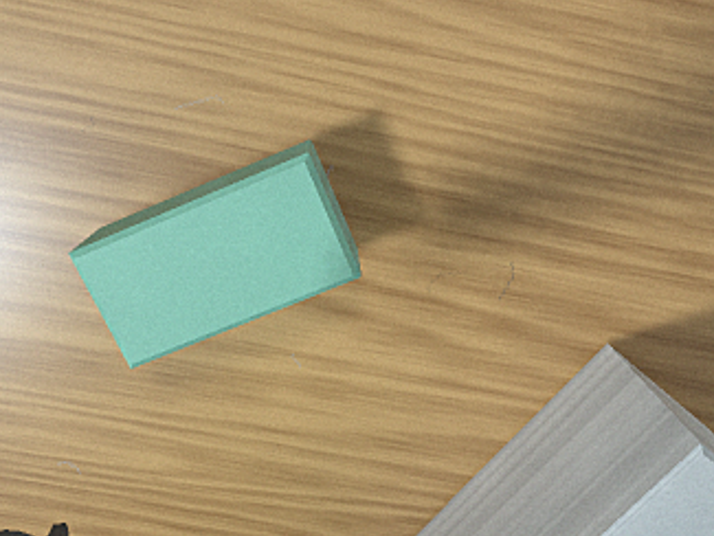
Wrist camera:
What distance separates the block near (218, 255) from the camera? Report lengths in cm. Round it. 15
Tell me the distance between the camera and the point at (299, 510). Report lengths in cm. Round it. 20
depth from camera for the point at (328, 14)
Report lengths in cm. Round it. 16
